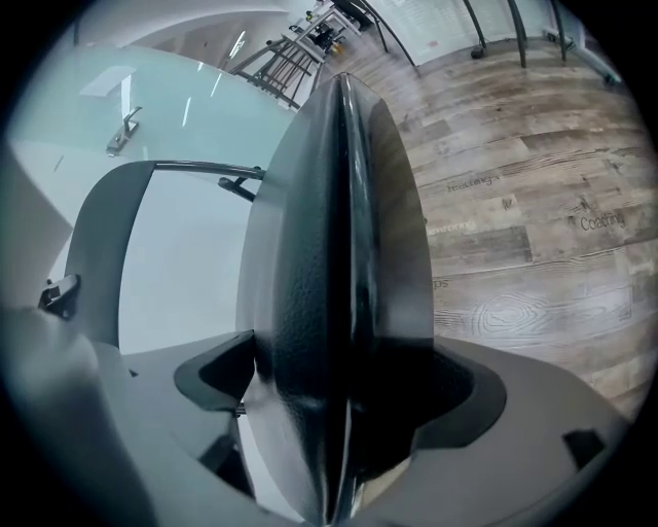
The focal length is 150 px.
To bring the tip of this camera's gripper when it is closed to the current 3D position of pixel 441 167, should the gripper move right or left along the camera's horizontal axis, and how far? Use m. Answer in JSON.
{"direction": "right", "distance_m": 0.392}

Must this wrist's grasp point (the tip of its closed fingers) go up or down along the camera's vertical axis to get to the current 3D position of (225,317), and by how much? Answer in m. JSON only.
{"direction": "down", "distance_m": 0.204}

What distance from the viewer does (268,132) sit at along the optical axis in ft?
2.48

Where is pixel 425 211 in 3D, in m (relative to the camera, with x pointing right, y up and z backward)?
(0.315, 0.161, -0.453)

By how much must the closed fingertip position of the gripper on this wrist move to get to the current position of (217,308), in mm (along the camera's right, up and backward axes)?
(-485, -158, -472)

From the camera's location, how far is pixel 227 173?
256 millimetres

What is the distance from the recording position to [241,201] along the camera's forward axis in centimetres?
70.6

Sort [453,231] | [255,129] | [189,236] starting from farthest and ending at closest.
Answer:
[255,129] > [189,236] > [453,231]

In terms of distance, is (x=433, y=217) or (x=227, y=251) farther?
(x=227, y=251)

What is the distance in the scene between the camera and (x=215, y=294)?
0.58 metres

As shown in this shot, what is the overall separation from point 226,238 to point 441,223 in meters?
0.86

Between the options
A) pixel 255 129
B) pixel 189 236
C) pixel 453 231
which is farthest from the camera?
pixel 255 129

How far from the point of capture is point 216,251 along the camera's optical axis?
0.60 m

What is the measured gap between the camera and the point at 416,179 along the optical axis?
48.1 cm

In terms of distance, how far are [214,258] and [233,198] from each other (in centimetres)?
32.0

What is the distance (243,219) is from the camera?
2.327 ft

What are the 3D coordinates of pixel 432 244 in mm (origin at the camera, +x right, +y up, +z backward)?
(314, 48, -423)

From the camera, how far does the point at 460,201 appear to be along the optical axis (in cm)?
37.2

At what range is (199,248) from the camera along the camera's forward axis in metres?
0.55

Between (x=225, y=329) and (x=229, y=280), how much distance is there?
22.5 centimetres

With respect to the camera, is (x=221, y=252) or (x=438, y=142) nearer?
(x=438, y=142)

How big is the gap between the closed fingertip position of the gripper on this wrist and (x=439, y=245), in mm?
461

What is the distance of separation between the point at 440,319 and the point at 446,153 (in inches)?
21.74

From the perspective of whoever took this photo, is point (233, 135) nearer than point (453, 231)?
No

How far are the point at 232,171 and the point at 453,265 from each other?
58.8 cm

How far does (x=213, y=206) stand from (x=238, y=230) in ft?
0.54

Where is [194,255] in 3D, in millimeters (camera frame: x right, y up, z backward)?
(-570, 19, -535)
